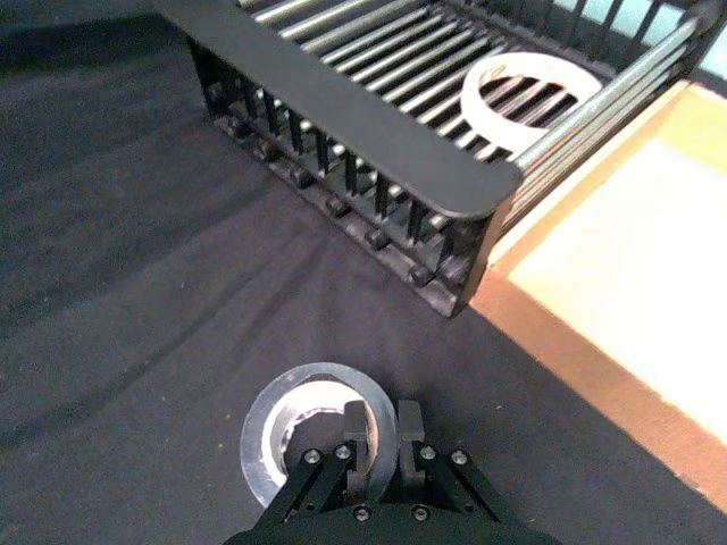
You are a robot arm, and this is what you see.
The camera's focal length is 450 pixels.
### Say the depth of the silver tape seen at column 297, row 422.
~19.0 cm

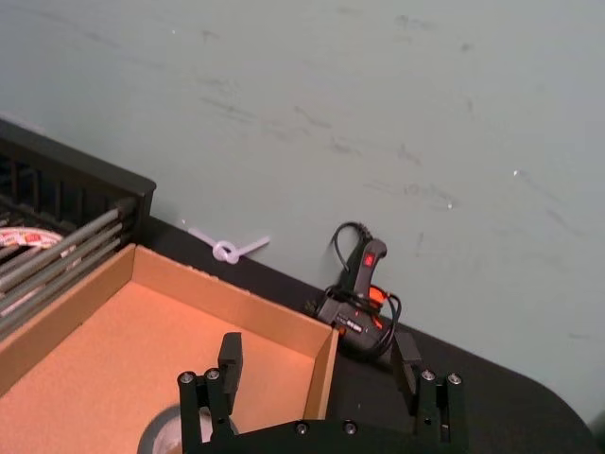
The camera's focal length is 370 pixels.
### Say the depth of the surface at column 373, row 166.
~36.3 cm

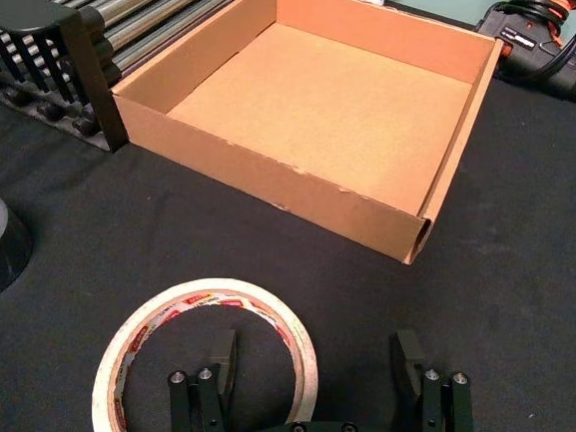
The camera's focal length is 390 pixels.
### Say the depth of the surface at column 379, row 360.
~17.9 cm

